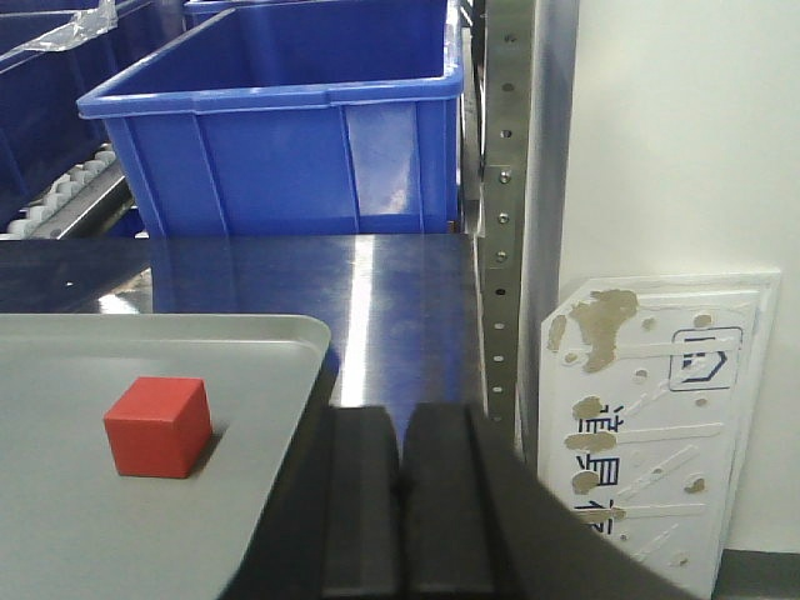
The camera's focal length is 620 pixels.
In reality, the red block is 54 mm wide.
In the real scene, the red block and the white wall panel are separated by 783 mm, point to point.
